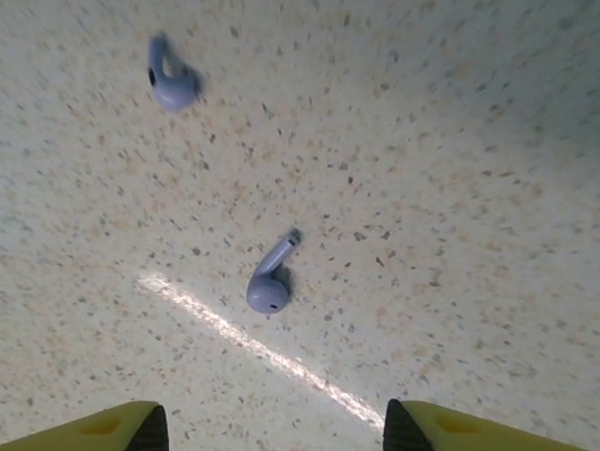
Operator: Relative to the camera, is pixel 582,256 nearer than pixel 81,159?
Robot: Yes.
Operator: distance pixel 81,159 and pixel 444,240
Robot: Roughly 164 mm.
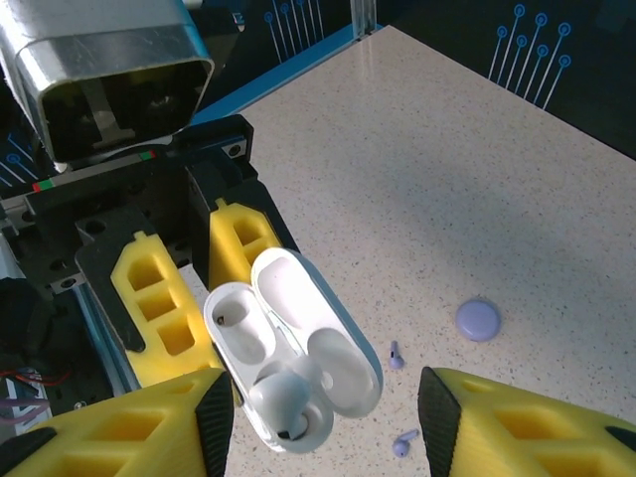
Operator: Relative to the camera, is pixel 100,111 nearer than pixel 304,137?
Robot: Yes.
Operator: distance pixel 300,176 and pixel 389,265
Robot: Roughly 213 mm.
